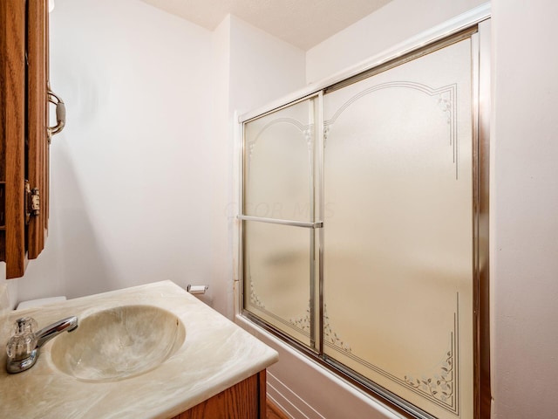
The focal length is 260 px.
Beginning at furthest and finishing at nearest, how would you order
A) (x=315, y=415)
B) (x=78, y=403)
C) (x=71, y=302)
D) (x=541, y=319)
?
(x=315, y=415)
(x=71, y=302)
(x=541, y=319)
(x=78, y=403)

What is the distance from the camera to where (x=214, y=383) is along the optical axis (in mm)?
589

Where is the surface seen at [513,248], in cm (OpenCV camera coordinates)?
(61, 10, 69)

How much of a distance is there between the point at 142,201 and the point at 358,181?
1365 millimetres

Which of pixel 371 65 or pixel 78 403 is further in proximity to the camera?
pixel 371 65

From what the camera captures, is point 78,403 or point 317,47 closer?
point 78,403

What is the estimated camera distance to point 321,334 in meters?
1.32

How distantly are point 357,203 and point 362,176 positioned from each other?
0.39 ft

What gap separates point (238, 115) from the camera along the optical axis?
1.83m

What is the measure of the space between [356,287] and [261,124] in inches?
44.6

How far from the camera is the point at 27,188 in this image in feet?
1.36

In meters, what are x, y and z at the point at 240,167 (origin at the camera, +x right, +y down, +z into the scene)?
(-0.27, -0.29, 1.84)

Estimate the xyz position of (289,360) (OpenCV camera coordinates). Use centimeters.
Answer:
(6, 83, 144)

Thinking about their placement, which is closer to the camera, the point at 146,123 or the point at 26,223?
the point at 26,223

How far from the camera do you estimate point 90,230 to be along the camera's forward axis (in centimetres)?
155

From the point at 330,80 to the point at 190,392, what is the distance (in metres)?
1.27

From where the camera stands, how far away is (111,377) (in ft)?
2.56

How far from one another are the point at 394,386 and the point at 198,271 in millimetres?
1407

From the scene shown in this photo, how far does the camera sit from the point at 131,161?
1.68m

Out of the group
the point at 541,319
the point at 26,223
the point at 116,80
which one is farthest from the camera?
the point at 116,80

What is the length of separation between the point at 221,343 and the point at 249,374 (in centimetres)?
14

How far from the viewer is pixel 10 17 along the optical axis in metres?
0.36

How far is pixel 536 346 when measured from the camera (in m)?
0.66
